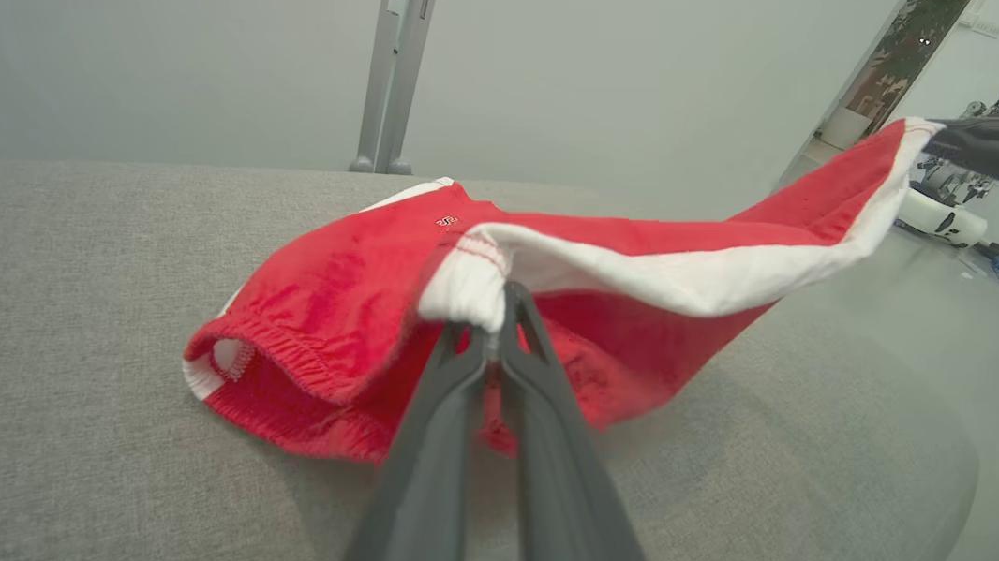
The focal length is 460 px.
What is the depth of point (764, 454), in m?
0.301
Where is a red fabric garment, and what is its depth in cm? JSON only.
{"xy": [651, 287], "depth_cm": 12.7}
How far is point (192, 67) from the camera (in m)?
0.581
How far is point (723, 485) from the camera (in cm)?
26.8
